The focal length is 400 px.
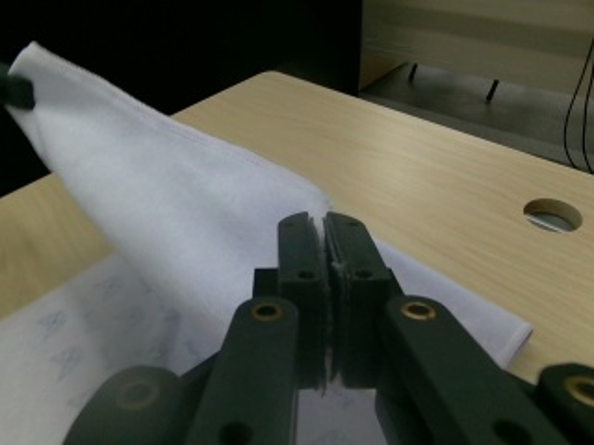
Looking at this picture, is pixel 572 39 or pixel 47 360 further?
pixel 572 39

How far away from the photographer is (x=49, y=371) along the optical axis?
34.2 centimetres

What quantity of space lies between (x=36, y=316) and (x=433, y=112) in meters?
1.768

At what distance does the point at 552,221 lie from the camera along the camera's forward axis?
1.305 ft

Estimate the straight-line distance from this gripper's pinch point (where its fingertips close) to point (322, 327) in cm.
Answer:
3.8

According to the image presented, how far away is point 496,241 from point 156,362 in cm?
32.4

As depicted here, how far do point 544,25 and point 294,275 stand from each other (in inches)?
59.73

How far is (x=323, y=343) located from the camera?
7.9 cm

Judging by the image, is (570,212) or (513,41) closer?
(570,212)

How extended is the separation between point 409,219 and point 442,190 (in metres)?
0.061

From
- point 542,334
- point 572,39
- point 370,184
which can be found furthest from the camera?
point 572,39

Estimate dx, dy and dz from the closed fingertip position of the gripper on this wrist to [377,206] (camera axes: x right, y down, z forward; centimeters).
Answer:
(8.2, -2.3, 32.7)

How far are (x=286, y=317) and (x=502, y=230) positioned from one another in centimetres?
38.1

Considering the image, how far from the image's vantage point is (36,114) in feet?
0.920

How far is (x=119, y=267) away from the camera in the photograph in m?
0.425

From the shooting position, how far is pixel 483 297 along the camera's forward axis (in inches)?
13.42

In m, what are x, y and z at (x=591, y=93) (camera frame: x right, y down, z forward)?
(0.909, -0.399, 1.275)

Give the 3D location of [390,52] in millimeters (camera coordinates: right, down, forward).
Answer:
(378, -690, 1648)

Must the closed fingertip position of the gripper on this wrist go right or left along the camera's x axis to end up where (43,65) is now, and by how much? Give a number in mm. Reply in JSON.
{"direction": "left", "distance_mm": 183}

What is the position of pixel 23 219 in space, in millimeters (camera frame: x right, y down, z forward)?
(-361, -4, 514)

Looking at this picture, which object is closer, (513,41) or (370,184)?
(370,184)

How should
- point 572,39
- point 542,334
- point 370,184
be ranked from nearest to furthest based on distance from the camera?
point 542,334, point 370,184, point 572,39

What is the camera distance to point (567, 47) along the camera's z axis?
4.076 ft

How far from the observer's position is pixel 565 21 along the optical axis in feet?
3.960

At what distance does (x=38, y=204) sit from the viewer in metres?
0.536

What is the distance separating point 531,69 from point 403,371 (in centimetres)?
157.9

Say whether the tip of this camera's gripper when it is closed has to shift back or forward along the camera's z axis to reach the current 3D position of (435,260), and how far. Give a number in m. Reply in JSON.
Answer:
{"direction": "forward", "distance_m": 0.263}
